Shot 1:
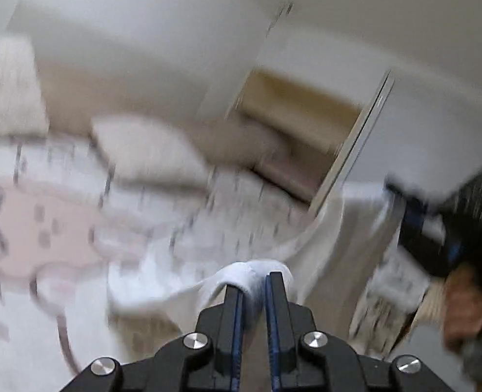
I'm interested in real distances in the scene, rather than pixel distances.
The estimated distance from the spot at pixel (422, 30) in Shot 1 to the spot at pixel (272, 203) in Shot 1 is 1.006 metres.
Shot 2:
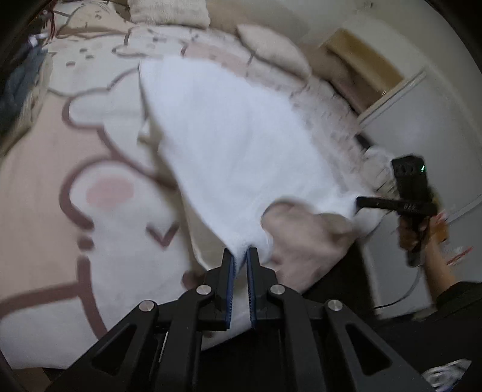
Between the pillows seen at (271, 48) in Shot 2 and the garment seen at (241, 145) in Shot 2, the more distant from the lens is the pillows.
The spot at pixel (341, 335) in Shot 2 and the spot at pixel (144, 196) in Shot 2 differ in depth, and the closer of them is the spot at pixel (341, 335) in Shot 2.
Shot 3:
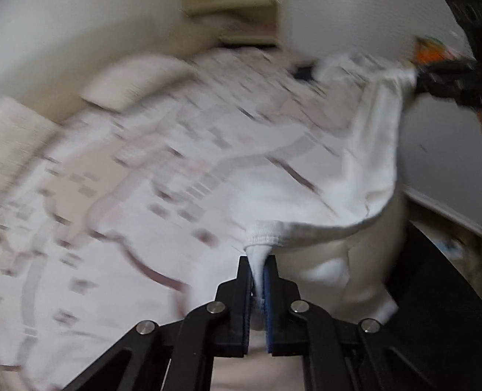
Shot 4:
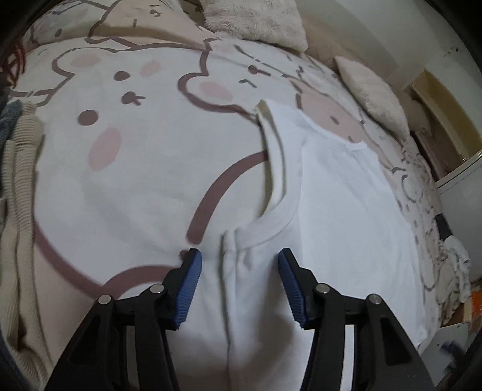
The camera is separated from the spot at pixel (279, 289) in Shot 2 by 0.075 metres.
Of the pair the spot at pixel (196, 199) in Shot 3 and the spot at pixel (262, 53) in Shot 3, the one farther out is the spot at pixel (262, 53) in Shot 3.
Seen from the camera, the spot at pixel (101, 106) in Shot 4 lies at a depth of 0.126 metres.
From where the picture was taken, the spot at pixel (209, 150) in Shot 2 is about 0.204 metres away.
